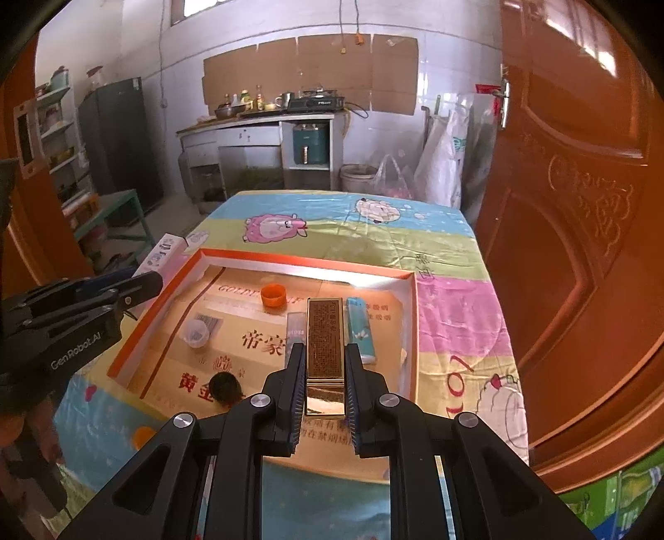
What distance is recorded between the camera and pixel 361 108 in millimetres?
1560

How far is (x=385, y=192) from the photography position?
117.9cm

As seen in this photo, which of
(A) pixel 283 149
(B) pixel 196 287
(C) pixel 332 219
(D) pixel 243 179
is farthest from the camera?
(D) pixel 243 179

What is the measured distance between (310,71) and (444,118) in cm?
107.6

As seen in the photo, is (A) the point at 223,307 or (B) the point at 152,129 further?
(B) the point at 152,129

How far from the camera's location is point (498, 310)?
0.939ft

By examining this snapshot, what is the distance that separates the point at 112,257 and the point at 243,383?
6.175 feet

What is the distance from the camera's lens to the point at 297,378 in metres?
0.095

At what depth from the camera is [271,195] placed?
0.559 metres

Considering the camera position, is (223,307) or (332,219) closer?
(223,307)

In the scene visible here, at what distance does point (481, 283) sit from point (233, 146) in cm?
177.5

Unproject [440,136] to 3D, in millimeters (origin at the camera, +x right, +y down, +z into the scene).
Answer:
(601, -782, 1099)

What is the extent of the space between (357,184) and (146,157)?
218.1cm

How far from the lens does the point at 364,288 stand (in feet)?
1.029

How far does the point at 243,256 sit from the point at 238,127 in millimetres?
1520

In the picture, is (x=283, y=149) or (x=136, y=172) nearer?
(x=283, y=149)

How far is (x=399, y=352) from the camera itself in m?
0.244

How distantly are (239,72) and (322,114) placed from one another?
1072 millimetres

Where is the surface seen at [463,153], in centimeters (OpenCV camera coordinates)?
(73.3, -70.2, 110.7)

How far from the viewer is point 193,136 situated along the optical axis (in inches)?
57.79

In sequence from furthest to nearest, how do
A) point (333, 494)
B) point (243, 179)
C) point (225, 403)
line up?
point (243, 179)
point (225, 403)
point (333, 494)

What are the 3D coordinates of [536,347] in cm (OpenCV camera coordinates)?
(50.4, 15.2, 45.0)

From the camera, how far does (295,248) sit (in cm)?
38.8
